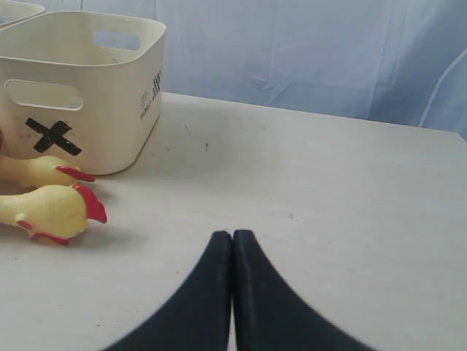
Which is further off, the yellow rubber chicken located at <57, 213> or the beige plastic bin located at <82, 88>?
Of the yellow rubber chicken located at <57, 213> and the beige plastic bin located at <82, 88>, the one with the larger depth is the beige plastic bin.

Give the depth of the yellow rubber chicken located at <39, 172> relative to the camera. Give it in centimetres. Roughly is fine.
From where the picture was taken, the yellow rubber chicken located at <39, 172> is about 38 centimetres away.

